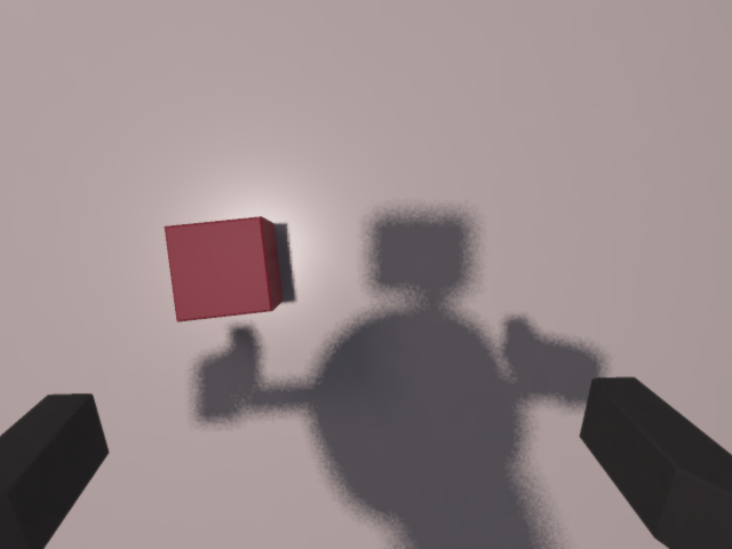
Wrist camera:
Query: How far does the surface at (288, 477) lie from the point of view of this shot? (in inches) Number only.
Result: 7
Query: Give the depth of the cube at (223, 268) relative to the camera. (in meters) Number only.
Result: 0.14
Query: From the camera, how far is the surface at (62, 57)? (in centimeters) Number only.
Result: 16
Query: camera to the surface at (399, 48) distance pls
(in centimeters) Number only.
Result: 17
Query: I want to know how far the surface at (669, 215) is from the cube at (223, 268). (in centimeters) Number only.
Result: 19
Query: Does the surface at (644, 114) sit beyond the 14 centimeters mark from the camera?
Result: Yes
